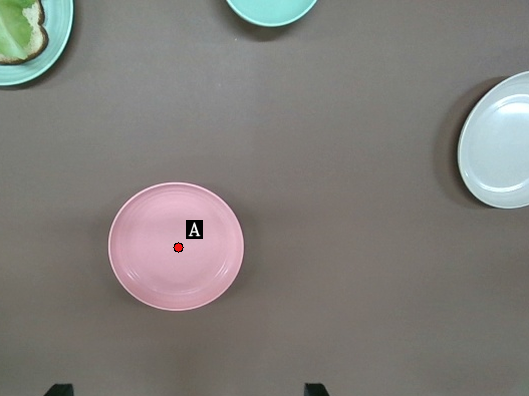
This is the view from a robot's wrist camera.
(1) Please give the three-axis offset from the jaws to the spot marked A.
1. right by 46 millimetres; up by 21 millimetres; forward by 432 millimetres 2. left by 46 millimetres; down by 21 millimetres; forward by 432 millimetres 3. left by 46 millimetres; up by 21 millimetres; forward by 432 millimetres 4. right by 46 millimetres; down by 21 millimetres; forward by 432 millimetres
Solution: 3.
